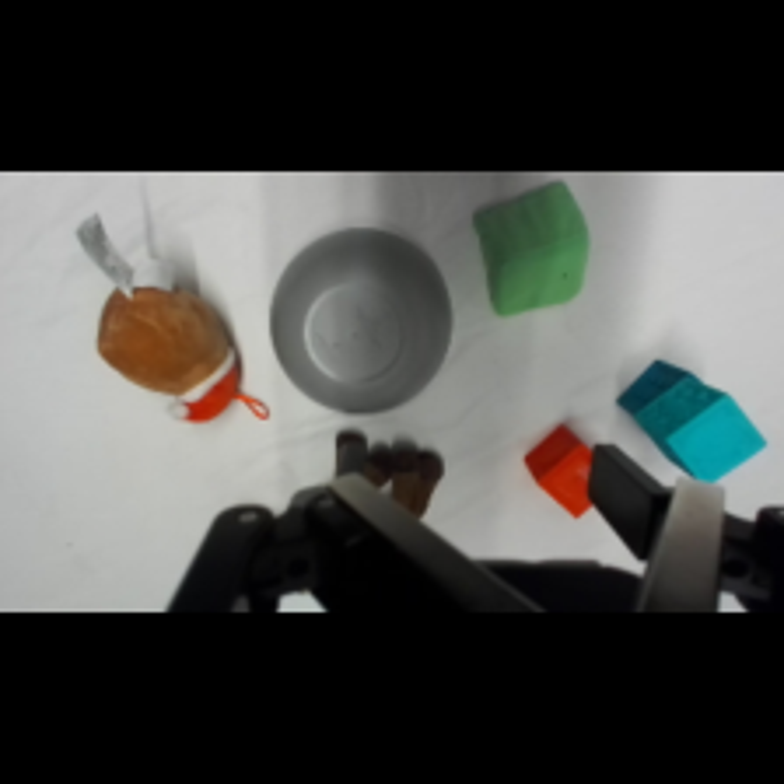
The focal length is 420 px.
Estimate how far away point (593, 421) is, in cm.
44.3
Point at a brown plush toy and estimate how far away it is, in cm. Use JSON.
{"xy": [390, 470], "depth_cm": 43.7}
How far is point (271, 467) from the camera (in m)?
0.460
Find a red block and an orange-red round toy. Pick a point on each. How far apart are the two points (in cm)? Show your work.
Red block: at (565, 470), depth ≈ 40.2 cm
Orange-red round toy: at (162, 337), depth ≈ 34.2 cm
Gap in the image plane ≈ 36.9 cm
Depth gap = 40.2 - 34.2 = 6.0 cm
Distance = √(gap in the image plane² + depth gap²) = √(36.9² + 6.0²) = 37.4 cm
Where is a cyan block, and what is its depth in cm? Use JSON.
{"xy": [691, 418], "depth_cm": 35.6}
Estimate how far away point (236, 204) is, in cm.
38.8
